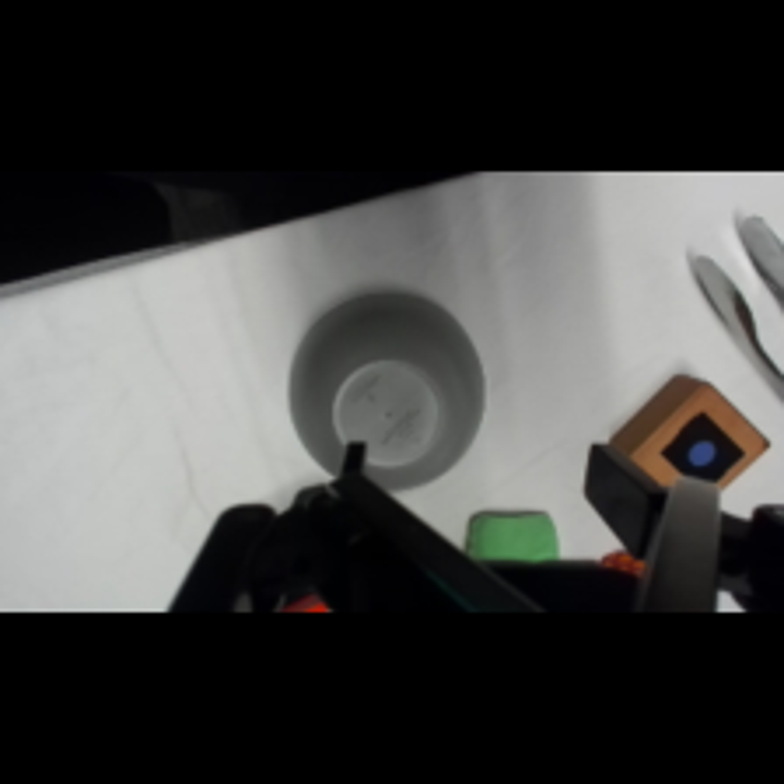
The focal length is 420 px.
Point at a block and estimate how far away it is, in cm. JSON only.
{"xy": [691, 446], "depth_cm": 36.0}
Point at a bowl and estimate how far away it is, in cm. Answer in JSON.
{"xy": [386, 386], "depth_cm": 31.4}
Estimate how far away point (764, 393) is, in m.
0.39
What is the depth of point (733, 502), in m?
0.42
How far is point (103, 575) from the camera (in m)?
0.41
